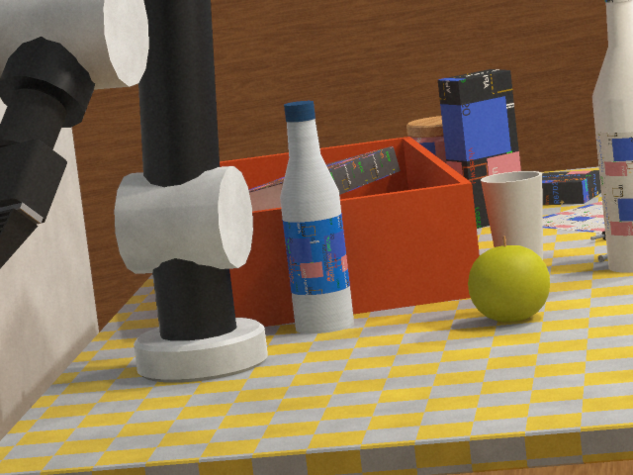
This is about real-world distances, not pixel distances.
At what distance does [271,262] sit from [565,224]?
51.6cm

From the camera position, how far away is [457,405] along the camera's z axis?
222.4 centimetres

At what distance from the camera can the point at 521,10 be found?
5661 millimetres

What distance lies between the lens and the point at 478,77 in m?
3.039

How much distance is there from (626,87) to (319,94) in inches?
111.68

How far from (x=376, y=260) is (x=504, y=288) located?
20.0 cm

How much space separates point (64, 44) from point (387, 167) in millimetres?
896

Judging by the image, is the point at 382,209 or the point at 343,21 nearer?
the point at 382,209

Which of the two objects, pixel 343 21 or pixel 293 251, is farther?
pixel 343 21

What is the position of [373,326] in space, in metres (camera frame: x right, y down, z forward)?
(0.058, 0.090, 2.584)

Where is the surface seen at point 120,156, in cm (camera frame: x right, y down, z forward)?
(-40.7, -16.7, 530.1)

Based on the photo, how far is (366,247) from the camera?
8.670 feet

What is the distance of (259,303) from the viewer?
2638 mm

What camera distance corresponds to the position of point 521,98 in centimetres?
568.6

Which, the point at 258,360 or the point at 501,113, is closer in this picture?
the point at 258,360

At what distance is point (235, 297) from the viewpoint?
8.641 feet

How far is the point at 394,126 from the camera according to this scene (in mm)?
5560
